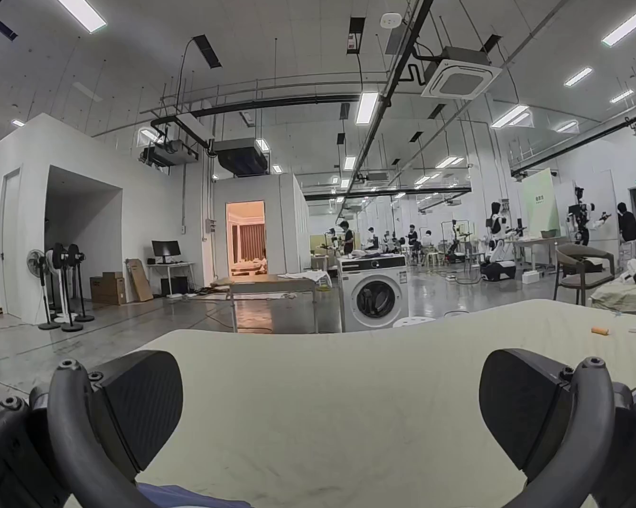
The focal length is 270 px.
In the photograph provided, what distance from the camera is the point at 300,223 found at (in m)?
7.93

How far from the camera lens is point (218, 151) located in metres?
5.80

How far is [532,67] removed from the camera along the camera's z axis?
4.53m

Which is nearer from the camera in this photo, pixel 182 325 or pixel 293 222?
pixel 182 325

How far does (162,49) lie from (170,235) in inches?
178.07

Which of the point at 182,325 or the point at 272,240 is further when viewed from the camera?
the point at 272,240

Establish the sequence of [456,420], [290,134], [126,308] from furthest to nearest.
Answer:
[290,134] > [126,308] > [456,420]

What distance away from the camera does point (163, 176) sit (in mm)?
6023

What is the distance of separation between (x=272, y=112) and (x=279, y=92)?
139.2 centimetres

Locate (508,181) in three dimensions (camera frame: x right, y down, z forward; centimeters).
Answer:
(561.1, -199.4, 639.3)

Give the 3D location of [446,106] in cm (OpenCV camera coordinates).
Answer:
(425.5, -476.8, 725.2)

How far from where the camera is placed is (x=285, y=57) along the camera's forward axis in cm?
503.2

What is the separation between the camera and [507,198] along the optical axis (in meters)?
6.39

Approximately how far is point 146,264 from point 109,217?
1.34m

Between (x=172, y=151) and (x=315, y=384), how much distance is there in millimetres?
6491

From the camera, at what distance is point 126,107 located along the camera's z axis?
19.007ft

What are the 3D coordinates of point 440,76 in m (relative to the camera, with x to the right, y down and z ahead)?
(1.790, -2.568, 3.061)

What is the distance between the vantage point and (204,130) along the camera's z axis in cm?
482.3

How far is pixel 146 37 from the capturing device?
3.55 meters

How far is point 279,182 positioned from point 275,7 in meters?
4.63

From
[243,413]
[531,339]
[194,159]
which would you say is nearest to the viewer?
[243,413]

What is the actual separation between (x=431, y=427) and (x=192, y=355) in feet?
2.85

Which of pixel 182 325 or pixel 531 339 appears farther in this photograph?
pixel 182 325
